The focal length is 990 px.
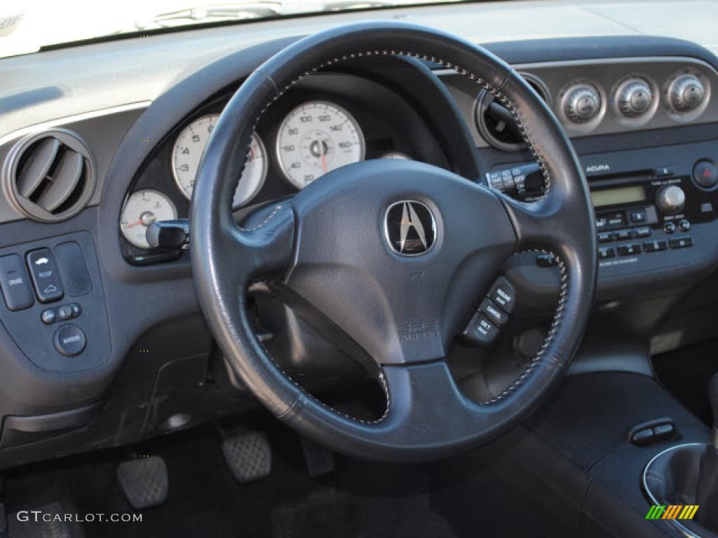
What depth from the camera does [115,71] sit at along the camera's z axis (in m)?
1.85

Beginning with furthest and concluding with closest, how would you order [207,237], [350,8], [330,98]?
[350,8]
[330,98]
[207,237]

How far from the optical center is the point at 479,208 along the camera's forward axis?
5.19 ft

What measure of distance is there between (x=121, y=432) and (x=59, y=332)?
0.44 m

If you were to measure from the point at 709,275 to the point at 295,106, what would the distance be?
3.47 ft

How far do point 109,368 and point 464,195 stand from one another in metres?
0.69

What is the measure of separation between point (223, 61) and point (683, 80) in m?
1.08

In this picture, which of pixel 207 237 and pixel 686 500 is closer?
pixel 207 237

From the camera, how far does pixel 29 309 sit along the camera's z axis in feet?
5.44

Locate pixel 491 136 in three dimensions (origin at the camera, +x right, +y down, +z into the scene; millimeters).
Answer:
(276, -275, 2061)

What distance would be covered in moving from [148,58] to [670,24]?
1321 millimetres

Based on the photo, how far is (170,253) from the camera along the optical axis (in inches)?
69.6

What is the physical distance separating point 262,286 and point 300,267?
0.56ft

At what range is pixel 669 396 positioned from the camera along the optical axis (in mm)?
2342

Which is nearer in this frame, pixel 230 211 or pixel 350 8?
pixel 230 211

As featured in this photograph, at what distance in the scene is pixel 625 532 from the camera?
1.94 m

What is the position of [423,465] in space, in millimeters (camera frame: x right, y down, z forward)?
(175, 531, 2676)

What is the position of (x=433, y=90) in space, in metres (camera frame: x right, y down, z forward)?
(0.14, -0.33, 1.81)

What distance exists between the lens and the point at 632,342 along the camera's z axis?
2449 mm

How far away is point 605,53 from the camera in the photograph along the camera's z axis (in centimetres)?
215

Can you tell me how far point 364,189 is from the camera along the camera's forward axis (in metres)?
1.52

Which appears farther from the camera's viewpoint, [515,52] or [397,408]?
[515,52]

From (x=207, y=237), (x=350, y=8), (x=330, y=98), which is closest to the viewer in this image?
(x=207, y=237)
